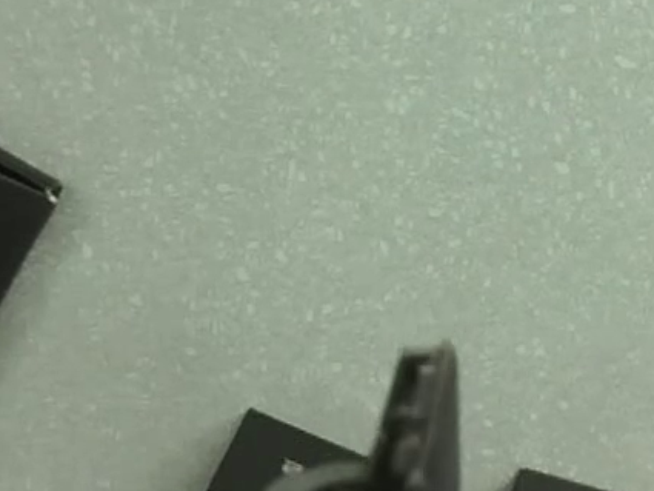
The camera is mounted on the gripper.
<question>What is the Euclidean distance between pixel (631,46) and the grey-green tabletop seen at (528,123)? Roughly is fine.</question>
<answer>6 cm.</answer>
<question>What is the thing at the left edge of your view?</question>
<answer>It's the corner of a black, box-like object that is only partly in view.</answer>
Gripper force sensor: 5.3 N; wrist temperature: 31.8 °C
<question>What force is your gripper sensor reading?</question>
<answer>My gripper force sensor is reading 5.3 N.</answer>
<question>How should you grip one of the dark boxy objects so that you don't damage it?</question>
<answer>Gently, by its opposite sides.</answer>
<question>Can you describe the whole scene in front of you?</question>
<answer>I'm looking down at a pale grey-green surface covered in small, lighter flecks. A few dark, boxy objects are partly in view around the left and bottom edges, and part of my gripper shows at the bottom. Most of the surface is empty.</answer>
